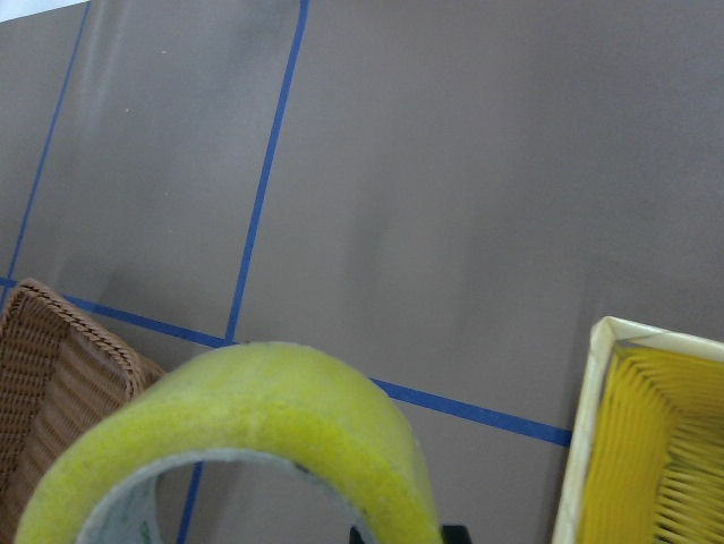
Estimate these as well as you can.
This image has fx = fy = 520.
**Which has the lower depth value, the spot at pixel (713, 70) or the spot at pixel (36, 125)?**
The spot at pixel (713, 70) is nearer.

